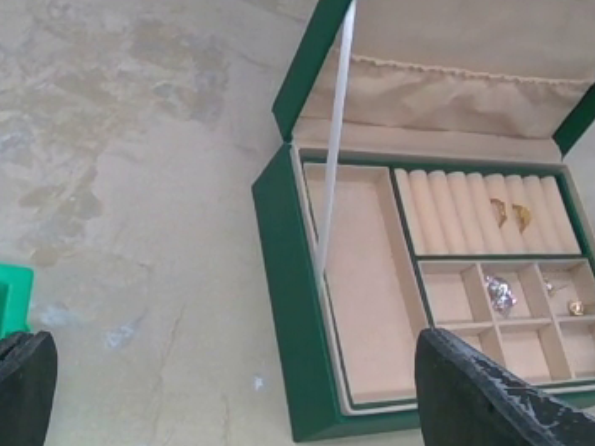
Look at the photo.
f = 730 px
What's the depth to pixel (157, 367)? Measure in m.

0.410

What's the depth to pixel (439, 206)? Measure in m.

0.476

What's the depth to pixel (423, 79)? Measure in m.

0.455

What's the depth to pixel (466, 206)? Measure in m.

0.484

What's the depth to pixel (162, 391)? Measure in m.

0.405

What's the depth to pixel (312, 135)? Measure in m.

0.454

